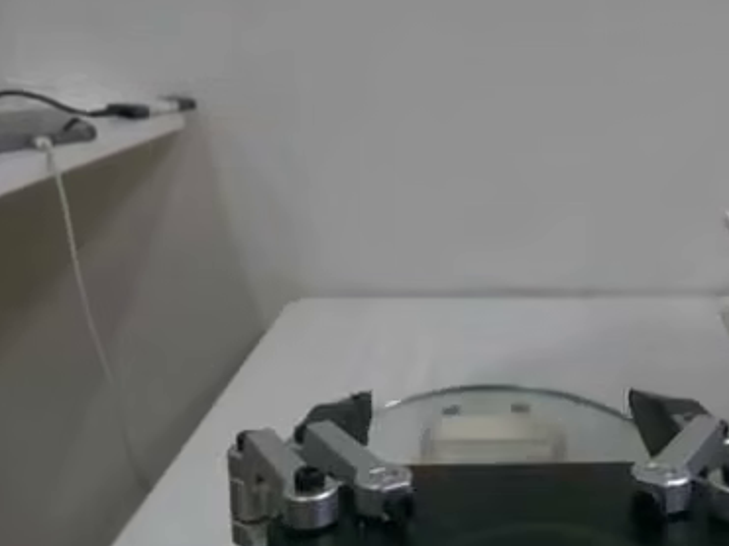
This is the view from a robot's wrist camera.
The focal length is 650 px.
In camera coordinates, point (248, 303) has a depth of 78.8 cm.
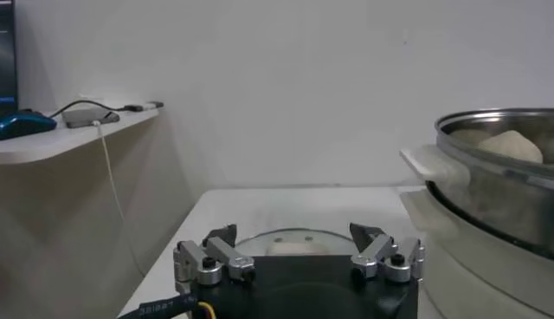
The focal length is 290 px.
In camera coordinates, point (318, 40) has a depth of 60.7 cm.
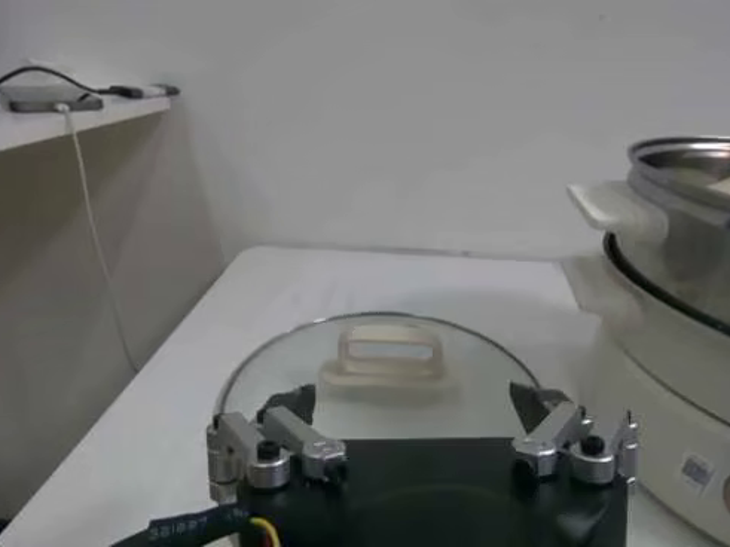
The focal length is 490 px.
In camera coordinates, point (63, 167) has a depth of 74.8 cm.
